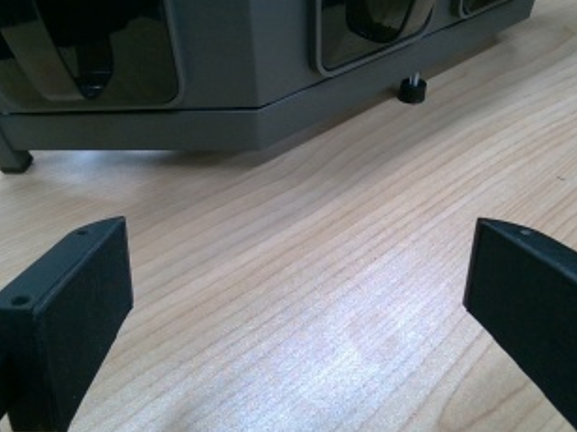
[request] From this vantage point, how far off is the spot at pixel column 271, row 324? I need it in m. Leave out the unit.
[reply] 0.125
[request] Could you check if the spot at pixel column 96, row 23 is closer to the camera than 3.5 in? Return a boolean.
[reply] False
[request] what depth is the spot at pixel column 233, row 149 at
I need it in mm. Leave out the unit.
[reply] 165
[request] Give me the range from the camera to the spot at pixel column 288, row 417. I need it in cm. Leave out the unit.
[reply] 10.5
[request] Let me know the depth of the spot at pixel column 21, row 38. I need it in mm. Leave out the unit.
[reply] 117
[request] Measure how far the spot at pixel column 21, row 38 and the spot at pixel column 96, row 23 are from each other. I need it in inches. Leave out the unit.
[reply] 0.9
